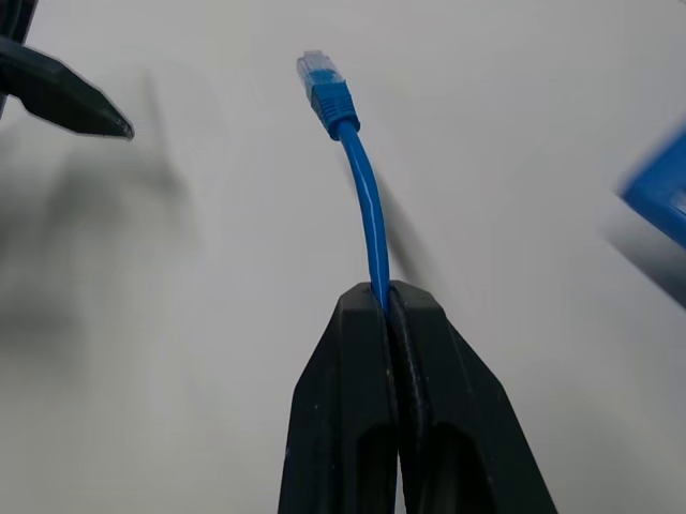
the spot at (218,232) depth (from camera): 0.191 m
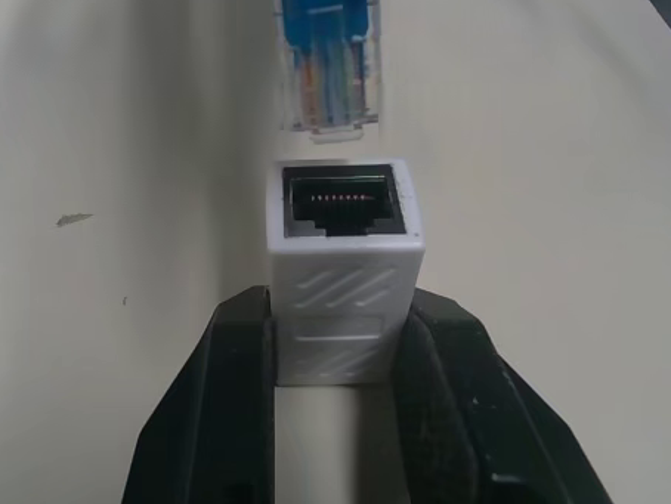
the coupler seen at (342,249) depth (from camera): 0.077 m
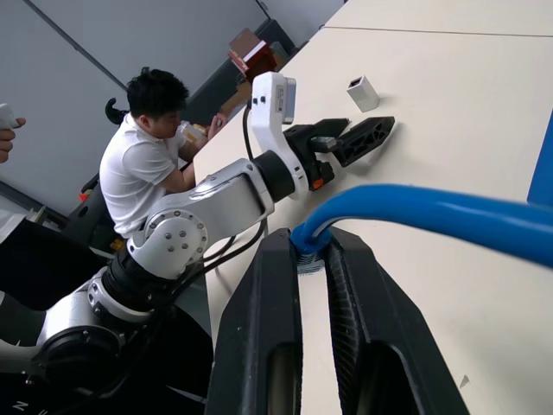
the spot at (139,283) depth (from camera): 0.290 m
